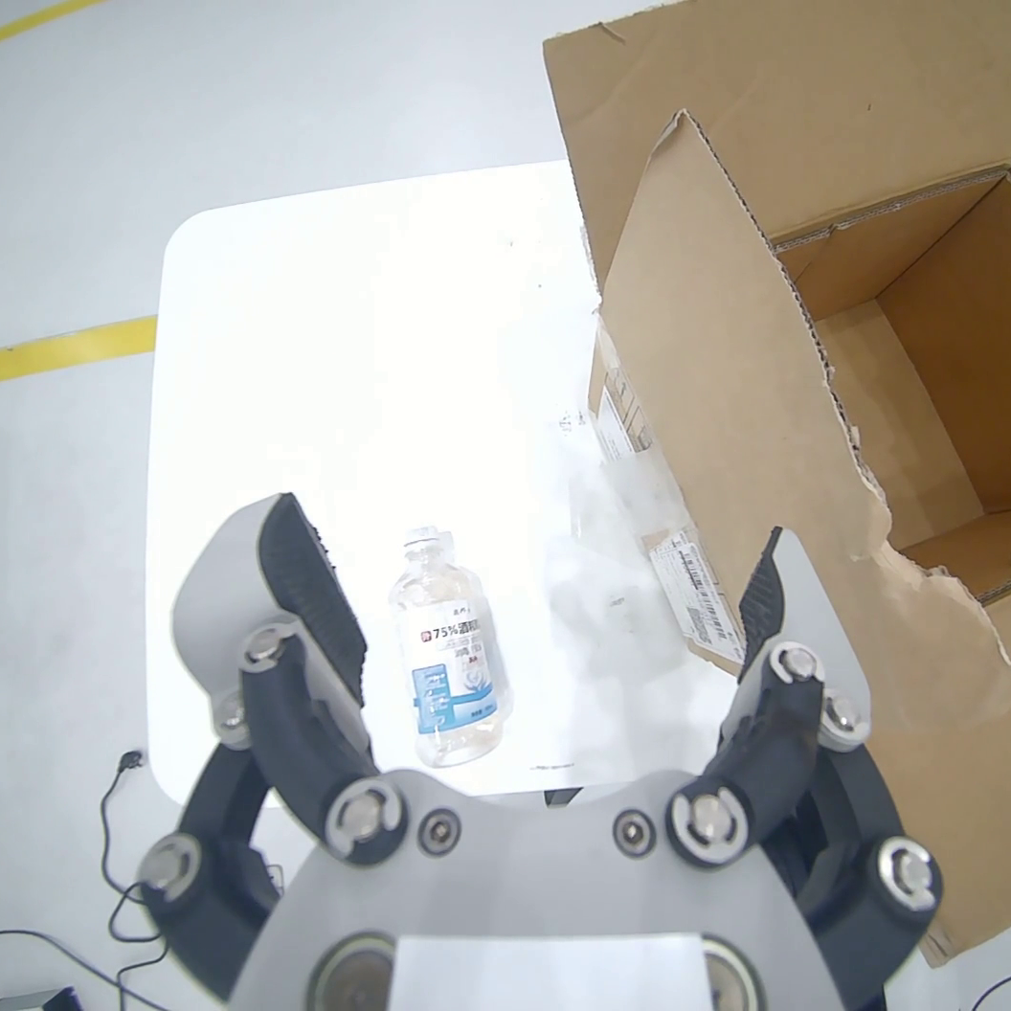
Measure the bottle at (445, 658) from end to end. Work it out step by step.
Physical span ≈ 17.7 cm
Edge pixels: (421, 527), (464, 761)
Apparent span = √((464 - 421)² + (761 - 527)²) = 238 px
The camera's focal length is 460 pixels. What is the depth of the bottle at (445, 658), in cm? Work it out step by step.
Distance from the camera = focal length × physical span / apparent span = 460 × 17.7 / 238 = 34.2 cm
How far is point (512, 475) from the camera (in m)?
0.42
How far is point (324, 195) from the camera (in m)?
0.47
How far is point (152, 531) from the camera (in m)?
0.42
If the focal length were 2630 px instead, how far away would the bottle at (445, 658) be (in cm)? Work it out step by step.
Distance from the camera = focal length × physical span / apparent span = 2630 × 17.7 / 238 = 195.6 cm
